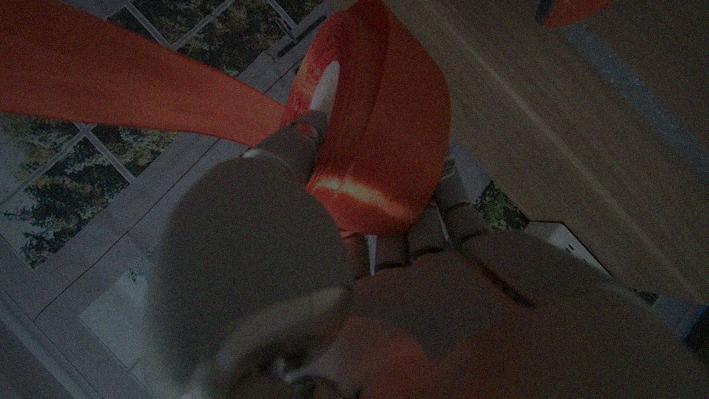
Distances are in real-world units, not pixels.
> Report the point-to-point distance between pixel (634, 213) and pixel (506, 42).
Roughly 272 mm
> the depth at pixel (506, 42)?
Roughly 293 mm
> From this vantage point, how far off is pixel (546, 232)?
Roughly 458 mm
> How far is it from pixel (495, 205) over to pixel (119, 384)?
Roughly 743 mm
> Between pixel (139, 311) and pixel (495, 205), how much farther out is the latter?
Roughly 101 mm
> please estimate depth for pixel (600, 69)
Roughly 246 mm
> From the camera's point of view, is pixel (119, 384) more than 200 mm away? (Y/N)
Y
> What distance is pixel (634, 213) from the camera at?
Roughly 329 mm
